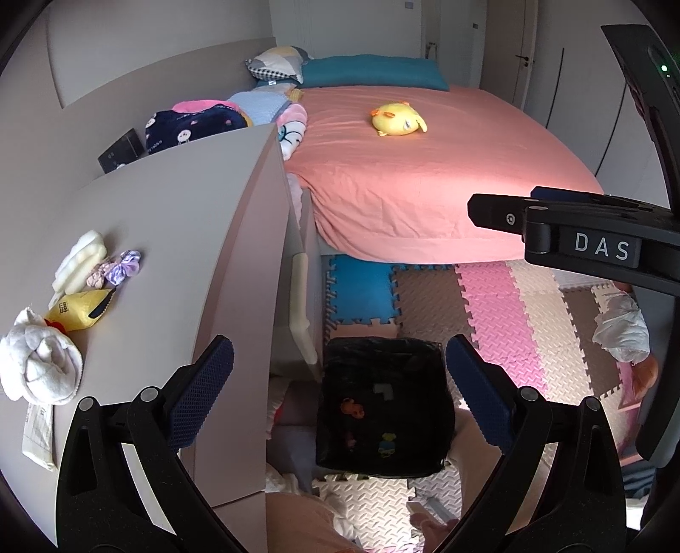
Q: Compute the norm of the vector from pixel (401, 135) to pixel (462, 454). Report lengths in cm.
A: Roughly 103.6 centimeters in a straight line.
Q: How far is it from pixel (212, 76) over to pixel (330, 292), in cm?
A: About 118.6 centimeters apart.
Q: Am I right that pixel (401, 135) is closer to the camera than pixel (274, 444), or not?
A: No.
